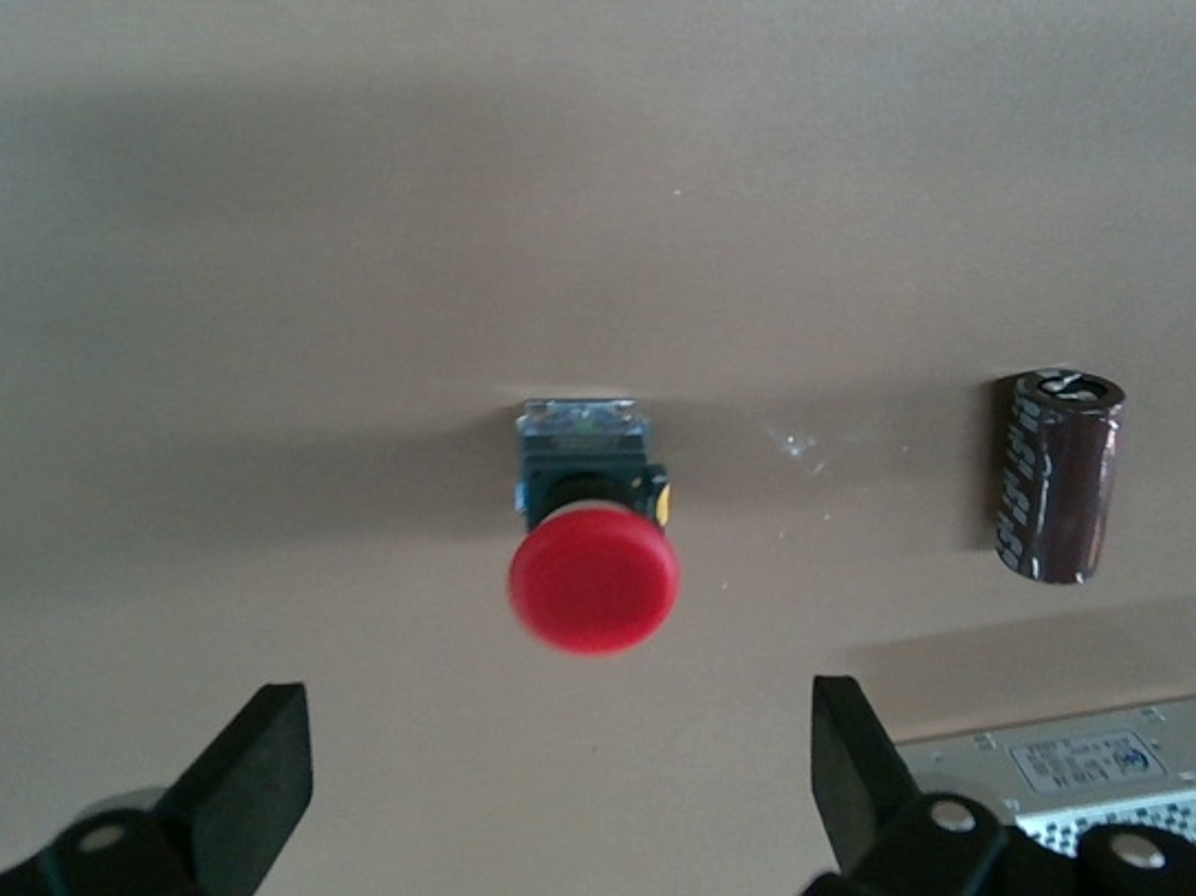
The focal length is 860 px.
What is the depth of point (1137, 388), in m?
0.268
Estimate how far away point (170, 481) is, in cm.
25.1
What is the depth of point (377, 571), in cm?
26.8
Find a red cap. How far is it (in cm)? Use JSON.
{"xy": [595, 575], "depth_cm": 18.8}
